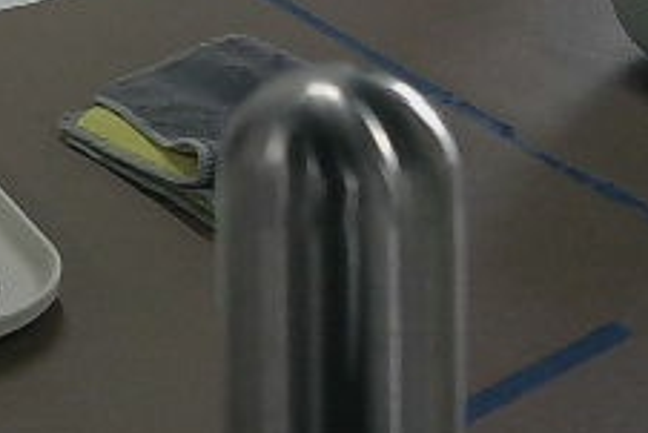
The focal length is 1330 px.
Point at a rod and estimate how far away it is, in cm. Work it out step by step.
Position in the image: (339, 388)
Edges: (227, 385), (460, 385)
Apparent size = 460 − 227 = 233 px
Physical size ≈ 1.9 cm
Depth = focal length × physical size ÷ apparent size = 1330 × 1.9 ÷ 233 = 10.8 cm
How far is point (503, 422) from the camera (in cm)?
46.2
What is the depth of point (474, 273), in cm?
54.1
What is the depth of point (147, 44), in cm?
73.6
